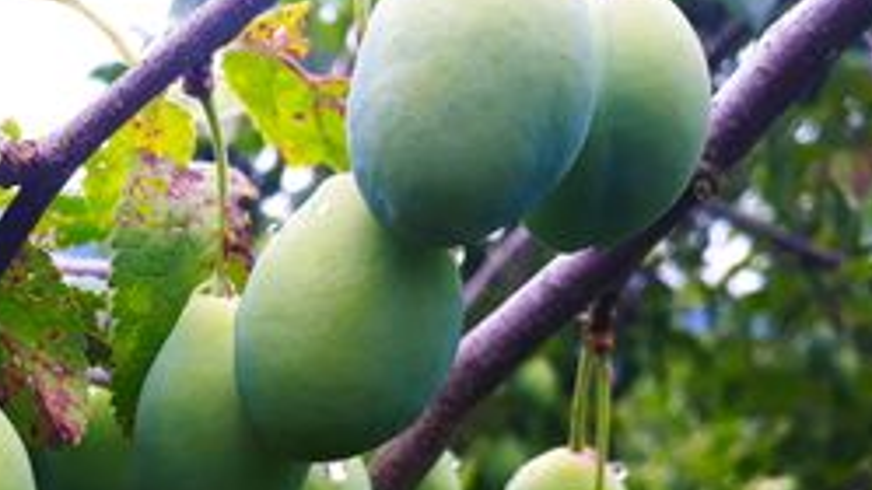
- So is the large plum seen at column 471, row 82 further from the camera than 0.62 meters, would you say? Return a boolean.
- False
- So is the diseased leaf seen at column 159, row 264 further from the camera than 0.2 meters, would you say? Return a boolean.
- True
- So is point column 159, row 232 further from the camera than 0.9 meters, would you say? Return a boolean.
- False
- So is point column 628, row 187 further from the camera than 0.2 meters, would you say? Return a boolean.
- True
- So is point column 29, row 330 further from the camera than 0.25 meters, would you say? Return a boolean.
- True
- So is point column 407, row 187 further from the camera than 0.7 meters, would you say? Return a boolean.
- False
